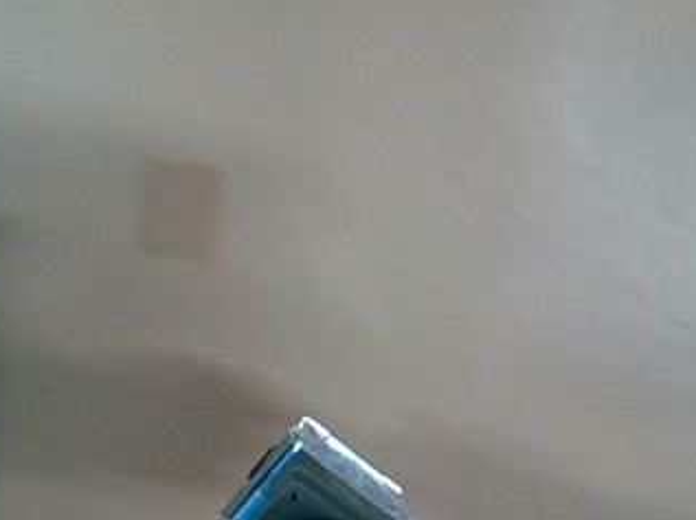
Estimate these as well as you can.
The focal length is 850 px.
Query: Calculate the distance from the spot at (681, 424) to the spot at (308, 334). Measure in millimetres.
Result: 127
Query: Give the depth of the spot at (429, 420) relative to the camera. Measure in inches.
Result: 10.8
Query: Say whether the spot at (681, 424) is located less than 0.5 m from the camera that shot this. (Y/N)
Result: Y
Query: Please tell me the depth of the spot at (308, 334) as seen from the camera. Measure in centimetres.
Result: 26.9
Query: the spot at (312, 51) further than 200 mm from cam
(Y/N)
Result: Y
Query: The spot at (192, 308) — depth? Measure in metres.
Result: 0.267
